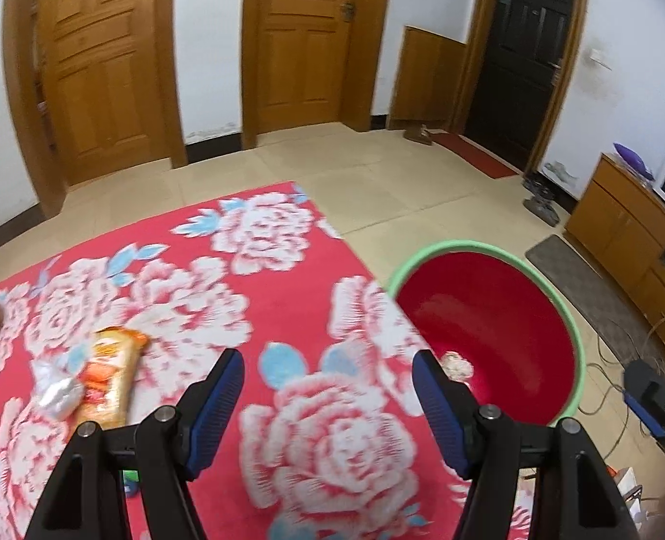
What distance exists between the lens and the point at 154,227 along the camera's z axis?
30.2 centimetres

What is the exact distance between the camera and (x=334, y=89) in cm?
197.4

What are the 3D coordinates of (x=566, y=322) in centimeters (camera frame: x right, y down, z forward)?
(27.5, 6.0, 26.6)

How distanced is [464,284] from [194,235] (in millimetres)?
332

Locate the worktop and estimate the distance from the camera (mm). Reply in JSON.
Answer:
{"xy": [286, 294], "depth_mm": 253}

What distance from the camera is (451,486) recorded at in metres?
0.148

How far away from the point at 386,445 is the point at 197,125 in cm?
176.2

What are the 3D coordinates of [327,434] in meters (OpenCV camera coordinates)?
(-0.003, 0.107, 0.173)

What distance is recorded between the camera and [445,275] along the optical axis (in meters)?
0.348

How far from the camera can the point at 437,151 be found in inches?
78.60

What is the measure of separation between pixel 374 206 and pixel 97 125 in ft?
5.690

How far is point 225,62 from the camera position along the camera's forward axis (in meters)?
1.246

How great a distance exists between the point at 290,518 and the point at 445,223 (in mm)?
1361

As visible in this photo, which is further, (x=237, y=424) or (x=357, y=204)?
(x=357, y=204)

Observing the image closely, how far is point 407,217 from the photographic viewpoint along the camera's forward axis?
1.319m

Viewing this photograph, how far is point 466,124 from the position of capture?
235.8 cm

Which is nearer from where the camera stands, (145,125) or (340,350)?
(340,350)
